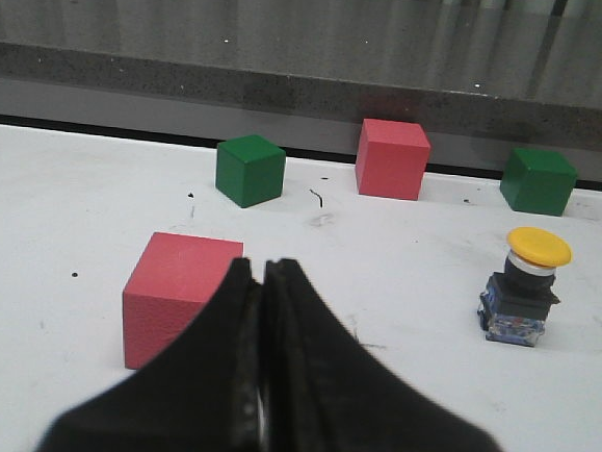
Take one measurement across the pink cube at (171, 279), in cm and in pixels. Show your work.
Actual size ≈ 7.9 cm
Opposite edges: (122, 346), (202, 237)
Size in pixels = √((202 − 122)² + (346 − 237)²) = 135 px
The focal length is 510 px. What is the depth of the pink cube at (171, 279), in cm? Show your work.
Distance = focal length × actual size ÷ size in pixels = 510 × 7.9 ÷ 135 = 29.8 cm
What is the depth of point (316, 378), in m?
0.071
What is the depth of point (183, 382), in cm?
6.8
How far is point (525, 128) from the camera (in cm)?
54.8
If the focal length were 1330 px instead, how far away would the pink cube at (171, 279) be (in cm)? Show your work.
Distance = focal length × actual size ÷ size in pixels = 1330 × 7.9 ÷ 135 = 77.8 cm
